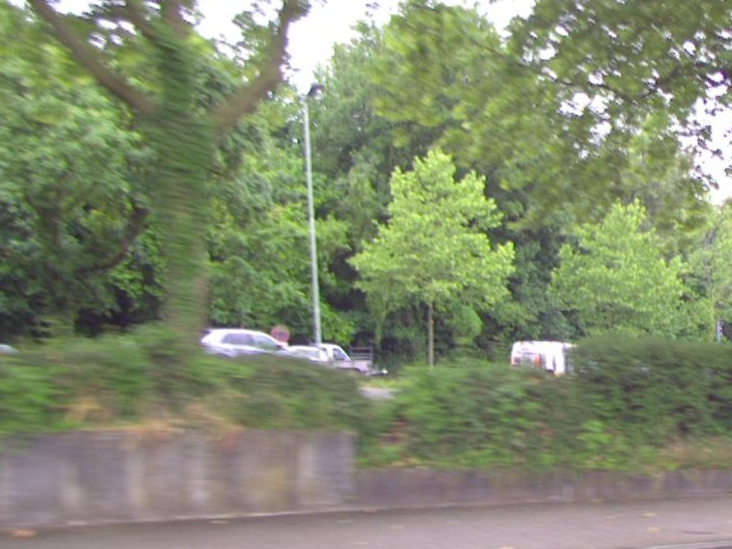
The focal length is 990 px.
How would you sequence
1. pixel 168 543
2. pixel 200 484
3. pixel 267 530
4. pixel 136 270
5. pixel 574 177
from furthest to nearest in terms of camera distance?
1. pixel 136 270
2. pixel 574 177
3. pixel 200 484
4. pixel 267 530
5. pixel 168 543

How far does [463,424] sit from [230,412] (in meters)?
2.50

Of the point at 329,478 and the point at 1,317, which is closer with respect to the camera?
the point at 329,478

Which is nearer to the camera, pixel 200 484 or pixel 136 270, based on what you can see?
pixel 200 484

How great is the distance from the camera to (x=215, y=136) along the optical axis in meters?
9.86

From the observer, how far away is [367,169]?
5862 cm

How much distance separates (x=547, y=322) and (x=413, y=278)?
19191mm

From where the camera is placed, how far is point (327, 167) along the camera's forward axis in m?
65.3

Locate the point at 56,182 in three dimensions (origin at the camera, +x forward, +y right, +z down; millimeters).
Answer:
(31090, -8644, -2459)

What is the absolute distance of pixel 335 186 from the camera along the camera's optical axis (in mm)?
58569

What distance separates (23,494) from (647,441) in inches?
254

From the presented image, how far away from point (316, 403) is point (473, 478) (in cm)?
174

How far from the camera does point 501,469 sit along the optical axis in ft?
32.8

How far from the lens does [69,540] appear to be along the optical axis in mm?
8093

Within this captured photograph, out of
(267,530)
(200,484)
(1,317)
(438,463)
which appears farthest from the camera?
(1,317)

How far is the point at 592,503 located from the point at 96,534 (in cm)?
473

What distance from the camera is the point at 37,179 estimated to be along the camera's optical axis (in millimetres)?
28683

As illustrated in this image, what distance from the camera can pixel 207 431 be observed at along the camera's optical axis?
900 centimetres

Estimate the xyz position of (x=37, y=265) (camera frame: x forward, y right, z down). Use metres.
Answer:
(33.19, -9.86, -0.17)

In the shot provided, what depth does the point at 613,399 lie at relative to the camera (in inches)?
440

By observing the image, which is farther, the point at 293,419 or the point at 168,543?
the point at 293,419

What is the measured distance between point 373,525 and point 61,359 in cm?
302

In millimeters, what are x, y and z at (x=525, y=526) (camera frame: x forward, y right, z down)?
(8655, 1414, 2167)
